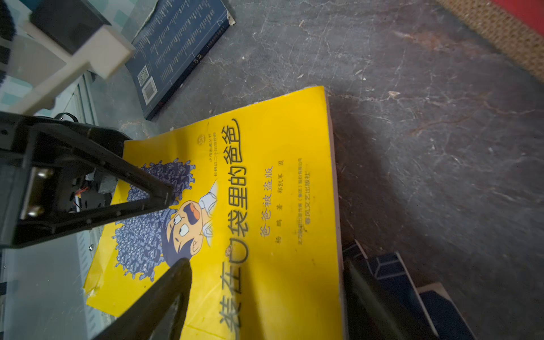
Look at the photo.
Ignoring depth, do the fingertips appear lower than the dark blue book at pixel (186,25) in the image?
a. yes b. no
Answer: a
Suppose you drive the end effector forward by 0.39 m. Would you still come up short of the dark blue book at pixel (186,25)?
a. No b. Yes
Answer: a
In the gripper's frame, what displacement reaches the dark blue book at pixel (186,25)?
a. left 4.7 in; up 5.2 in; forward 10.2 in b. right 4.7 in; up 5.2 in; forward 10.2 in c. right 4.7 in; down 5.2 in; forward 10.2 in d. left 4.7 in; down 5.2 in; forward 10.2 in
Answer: a
